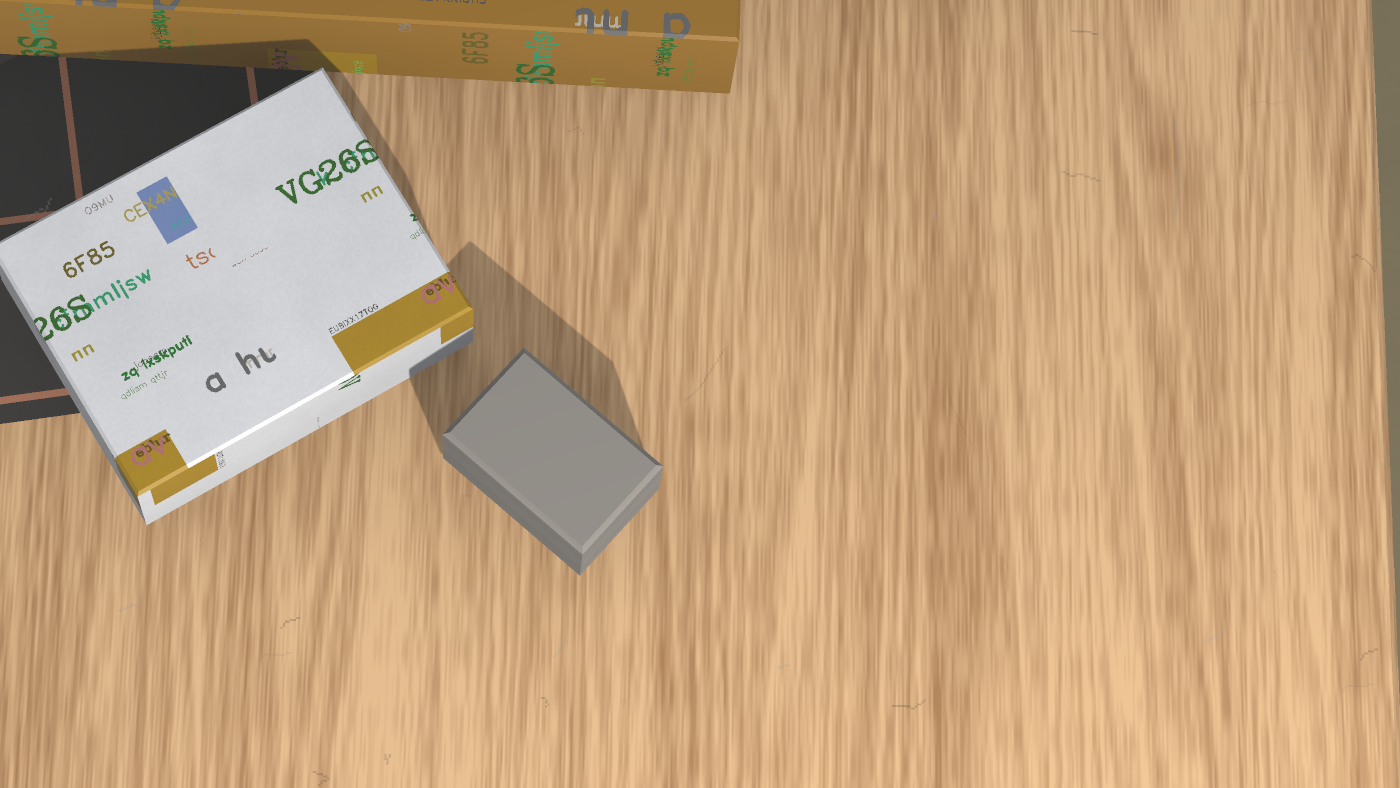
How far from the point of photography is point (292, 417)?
85.2 centimetres

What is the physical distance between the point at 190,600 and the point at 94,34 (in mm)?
137

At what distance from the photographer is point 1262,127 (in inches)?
35.83

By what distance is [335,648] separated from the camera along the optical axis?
0.86 metres

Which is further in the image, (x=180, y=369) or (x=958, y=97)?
(x=958, y=97)

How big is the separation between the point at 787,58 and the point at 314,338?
5.58 inches

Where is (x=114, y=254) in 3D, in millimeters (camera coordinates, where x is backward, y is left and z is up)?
(-854, 135, 32)

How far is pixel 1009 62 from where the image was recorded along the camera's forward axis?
911 mm

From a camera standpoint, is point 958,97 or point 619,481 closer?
point 619,481

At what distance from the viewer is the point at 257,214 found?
0.86 meters

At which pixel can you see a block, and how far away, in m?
[551, 461], 0.851 m

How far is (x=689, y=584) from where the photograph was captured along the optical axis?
86.8 centimetres

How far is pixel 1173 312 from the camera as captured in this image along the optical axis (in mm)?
895

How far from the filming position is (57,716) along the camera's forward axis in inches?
33.45

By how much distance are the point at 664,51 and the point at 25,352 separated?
0.17 metres

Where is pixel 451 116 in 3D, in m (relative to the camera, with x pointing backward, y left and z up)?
(-0.898, 0.060, 0.067)

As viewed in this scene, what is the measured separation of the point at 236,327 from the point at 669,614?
121 millimetres
